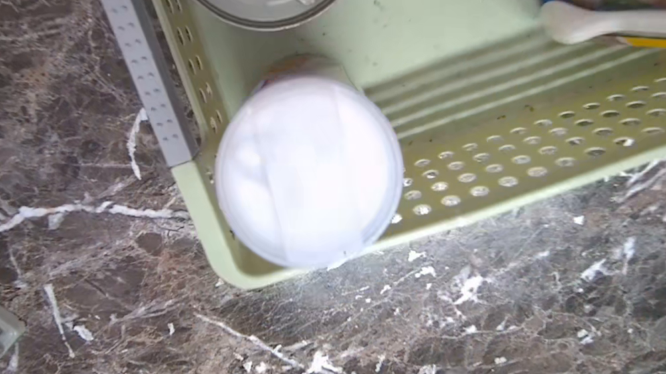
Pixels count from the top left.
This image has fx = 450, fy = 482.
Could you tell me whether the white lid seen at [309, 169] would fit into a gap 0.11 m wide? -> Yes
